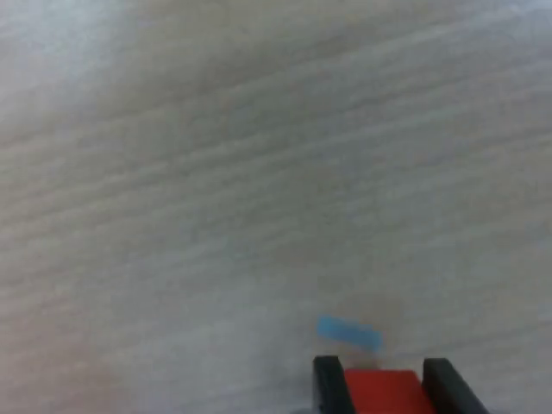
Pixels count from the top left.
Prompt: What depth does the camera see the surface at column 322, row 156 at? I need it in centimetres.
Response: 17.0 cm

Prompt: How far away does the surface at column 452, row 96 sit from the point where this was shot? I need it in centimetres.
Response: 16.5 cm

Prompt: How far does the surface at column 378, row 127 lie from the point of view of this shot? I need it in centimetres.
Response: 16.7 cm

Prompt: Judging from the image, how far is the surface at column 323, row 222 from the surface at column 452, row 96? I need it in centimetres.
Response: 5.6 cm

